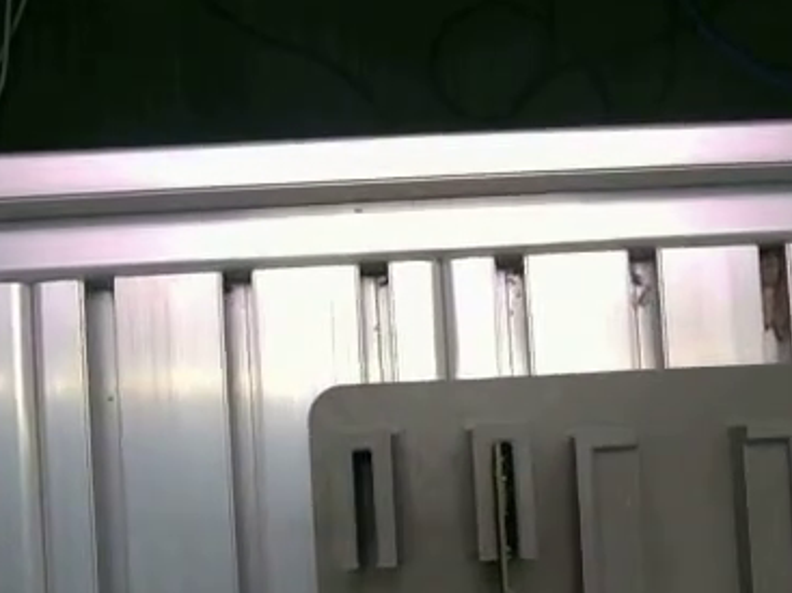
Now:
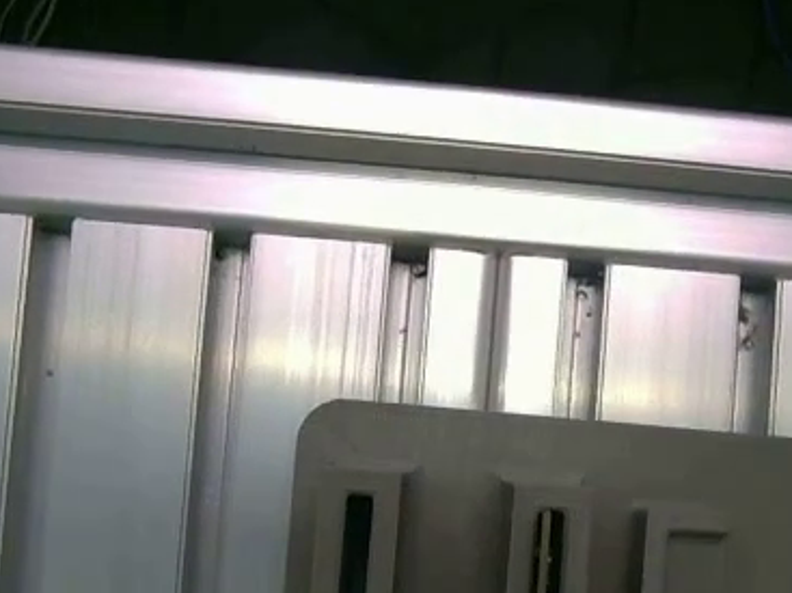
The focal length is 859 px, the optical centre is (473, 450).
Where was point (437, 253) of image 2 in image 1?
[393, 266]
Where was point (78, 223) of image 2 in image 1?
[117, 280]
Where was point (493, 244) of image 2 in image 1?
[435, 253]
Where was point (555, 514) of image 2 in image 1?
[504, 445]
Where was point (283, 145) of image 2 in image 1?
[265, 199]
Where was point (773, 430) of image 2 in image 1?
[668, 364]
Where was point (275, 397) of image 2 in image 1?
[287, 396]
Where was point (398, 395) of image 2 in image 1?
[379, 377]
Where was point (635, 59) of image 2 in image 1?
[561, 47]
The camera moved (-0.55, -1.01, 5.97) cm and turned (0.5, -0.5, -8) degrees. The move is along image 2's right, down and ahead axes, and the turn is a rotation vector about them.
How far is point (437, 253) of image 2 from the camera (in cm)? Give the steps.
In image 1: (393, 266)
Lens distortion: small
Without the rotation = (393, 266) rotated by (-0.5, 0.5, 8) degrees = (426, 265)
Shift in y = 265 - 253 = 12 px
Pixels from centre = 265 - 450 = -185 px
Depth = (focal length × move down - pixels from centre × move ahead) / shift = (859 × (-1.01) - (-185) × 5.97) / 12 = (-867.59 - (-1104.45)) / 12 = 236.86 / 12 = 19.7 cm
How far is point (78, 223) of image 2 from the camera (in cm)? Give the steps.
In image 1: (117, 280)
Lens distortion: small
Without the rotation = (117, 280) rotated by (-0.5, 0.5, 8) degrees = (153, 241)
Shift in x = 153 - 78 = 75 px
Pixels from centre = 153 - 473 = -320 px
Depth = (focal length × move right - pixels from centre × move ahead) / shift = (859 × (-0.55) - (-320) × 5.97) / 75 = (-472.45 - (-1910.4)) / 75 = 1437.95 / 75 = 19.2 cm
